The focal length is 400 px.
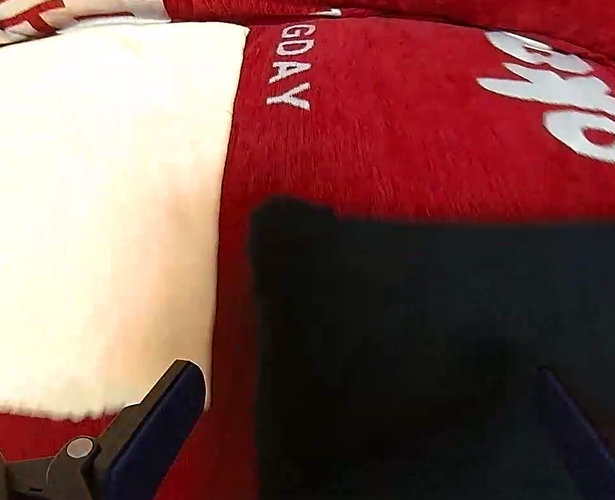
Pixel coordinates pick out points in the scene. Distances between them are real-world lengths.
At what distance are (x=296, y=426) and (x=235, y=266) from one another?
11.2cm

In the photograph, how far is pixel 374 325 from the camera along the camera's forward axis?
134 mm

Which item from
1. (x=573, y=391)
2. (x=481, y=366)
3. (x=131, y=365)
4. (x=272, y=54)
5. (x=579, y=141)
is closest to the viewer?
(x=573, y=391)

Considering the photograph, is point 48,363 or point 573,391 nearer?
point 573,391

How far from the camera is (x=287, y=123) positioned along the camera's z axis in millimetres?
265

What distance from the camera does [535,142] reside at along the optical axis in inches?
9.83

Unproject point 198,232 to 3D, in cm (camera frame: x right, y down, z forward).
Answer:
(-6.5, -1.0, 23.0)

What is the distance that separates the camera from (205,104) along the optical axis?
27.7cm

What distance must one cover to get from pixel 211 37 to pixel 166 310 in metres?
0.245

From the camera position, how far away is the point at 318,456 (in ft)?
0.387

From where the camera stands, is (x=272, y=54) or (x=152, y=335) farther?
(x=272, y=54)

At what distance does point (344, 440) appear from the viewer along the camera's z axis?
12.0 cm

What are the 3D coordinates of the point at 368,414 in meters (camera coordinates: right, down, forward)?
(0.019, 0.054, 0.122)

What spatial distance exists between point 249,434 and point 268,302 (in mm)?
83

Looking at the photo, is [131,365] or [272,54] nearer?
[131,365]

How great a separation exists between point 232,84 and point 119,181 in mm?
114

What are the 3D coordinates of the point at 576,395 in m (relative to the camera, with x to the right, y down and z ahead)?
(0.065, 0.036, 0.076)

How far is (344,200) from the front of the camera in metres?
0.230

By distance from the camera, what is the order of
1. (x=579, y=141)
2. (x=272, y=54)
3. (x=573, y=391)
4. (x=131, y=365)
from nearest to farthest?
(x=573, y=391)
(x=131, y=365)
(x=579, y=141)
(x=272, y=54)

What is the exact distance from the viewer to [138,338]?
0.670 feet

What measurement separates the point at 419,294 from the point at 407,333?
1.5 centimetres

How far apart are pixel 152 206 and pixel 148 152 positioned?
4.6cm

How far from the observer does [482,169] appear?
237mm
